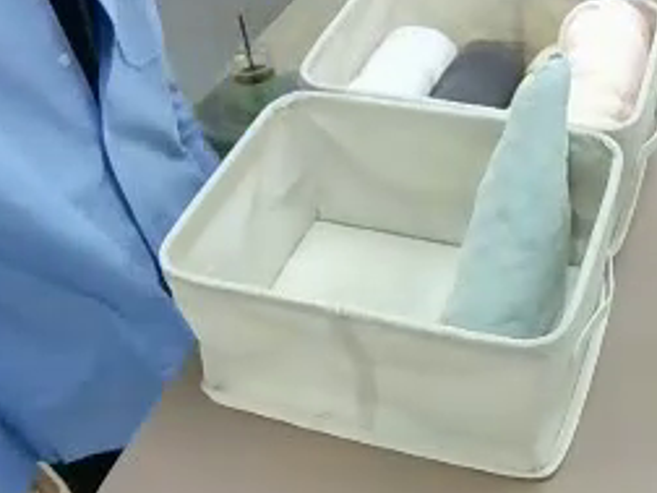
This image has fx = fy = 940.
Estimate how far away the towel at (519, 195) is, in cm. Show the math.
Physical span ≈ 6.6 cm
Edge pixels: (480, 185), (569, 208)
Apparent span = √((569 - 480)² + (208 - 185)²) = 92 px
Distance from the camera = focal length × physical span / apparent span = 940 × 6.6 / 92 = 67.4 cm
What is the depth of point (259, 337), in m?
0.620
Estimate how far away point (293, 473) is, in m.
0.652
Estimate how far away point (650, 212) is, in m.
0.827
